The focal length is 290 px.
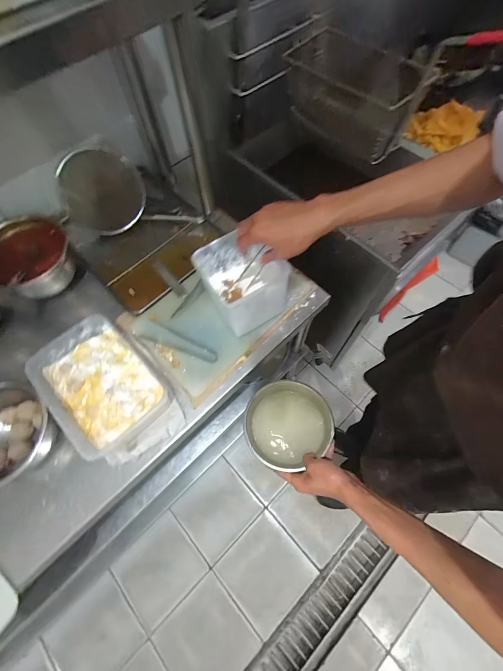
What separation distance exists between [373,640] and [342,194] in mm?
1472

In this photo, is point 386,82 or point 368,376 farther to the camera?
point 386,82

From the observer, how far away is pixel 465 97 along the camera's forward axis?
1.06 metres

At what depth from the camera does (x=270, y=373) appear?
86.2 cm

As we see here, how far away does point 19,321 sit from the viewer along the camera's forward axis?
68.8 cm

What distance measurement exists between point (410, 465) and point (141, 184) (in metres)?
0.87

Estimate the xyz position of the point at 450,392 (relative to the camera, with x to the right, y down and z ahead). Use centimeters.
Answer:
(21.5, 6.1, 31.4)

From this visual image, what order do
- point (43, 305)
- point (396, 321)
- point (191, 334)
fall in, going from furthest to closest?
point (396, 321)
point (43, 305)
point (191, 334)

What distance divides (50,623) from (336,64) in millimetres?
1991

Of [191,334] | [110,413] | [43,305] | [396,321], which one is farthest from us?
[396,321]

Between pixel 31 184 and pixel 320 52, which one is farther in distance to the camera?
pixel 320 52

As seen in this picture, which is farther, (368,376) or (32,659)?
(32,659)

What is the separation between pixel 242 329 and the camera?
2.029 ft

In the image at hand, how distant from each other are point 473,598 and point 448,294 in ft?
4.93

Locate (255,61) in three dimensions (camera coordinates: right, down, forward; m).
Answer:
(0.009, -0.664, 0.706)

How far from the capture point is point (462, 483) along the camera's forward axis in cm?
43.1

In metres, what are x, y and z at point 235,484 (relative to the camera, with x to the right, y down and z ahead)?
(-0.068, 0.645, 1.260)

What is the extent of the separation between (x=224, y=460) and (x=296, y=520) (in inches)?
15.03

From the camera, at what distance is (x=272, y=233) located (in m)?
0.42

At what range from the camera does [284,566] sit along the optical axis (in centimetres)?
114.0

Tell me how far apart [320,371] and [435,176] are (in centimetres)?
113.5

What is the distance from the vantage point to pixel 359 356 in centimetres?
142.7

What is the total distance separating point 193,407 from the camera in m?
0.58
